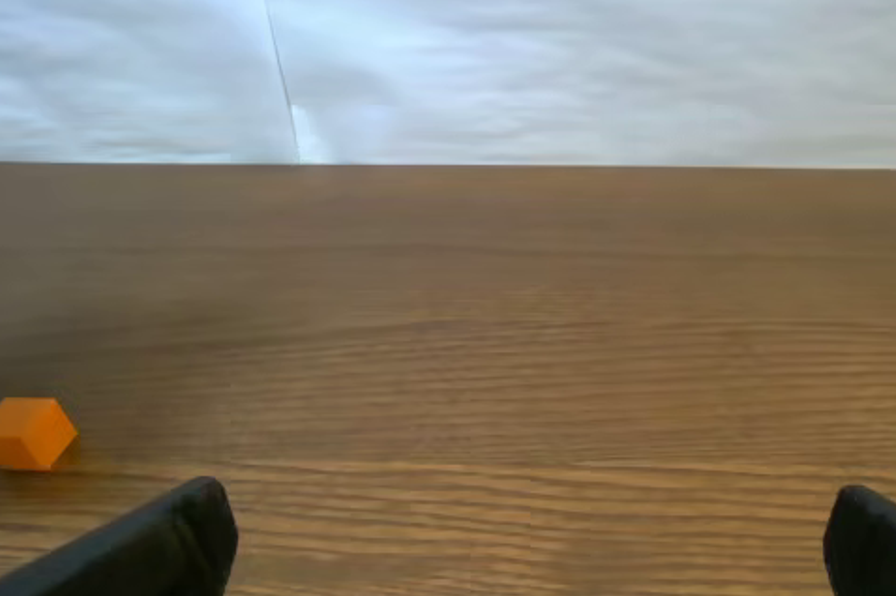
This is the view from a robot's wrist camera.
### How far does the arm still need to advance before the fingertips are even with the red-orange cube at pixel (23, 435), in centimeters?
Roughly 15.8 cm.

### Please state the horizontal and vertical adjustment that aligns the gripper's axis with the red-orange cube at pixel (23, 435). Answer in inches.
9.8 in to the left / 4.4 in down.

